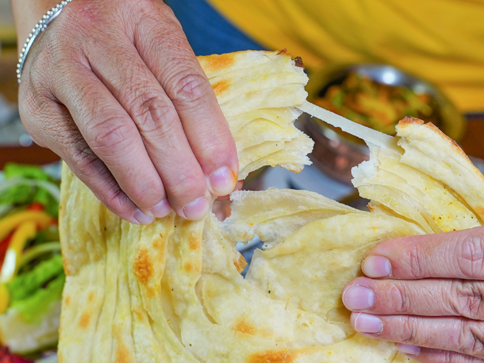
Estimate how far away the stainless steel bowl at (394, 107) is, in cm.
69.7
